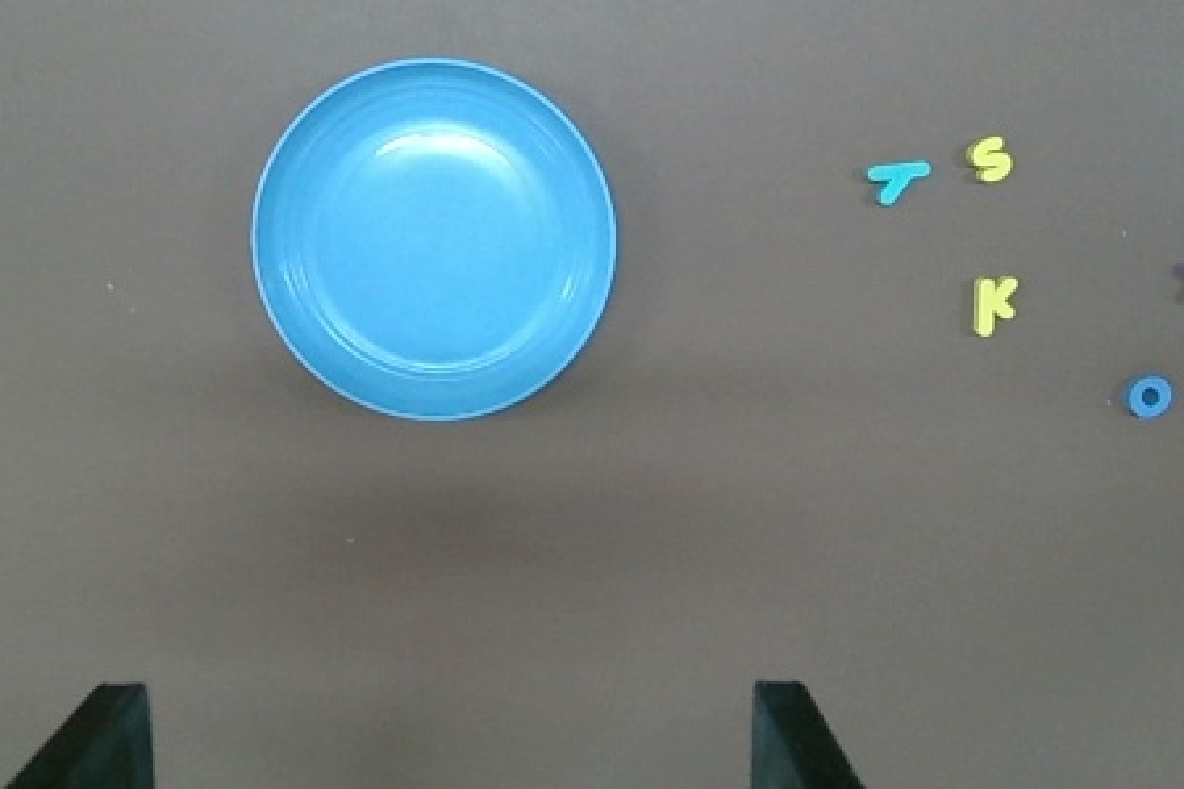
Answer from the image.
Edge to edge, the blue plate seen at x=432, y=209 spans 0.20m.
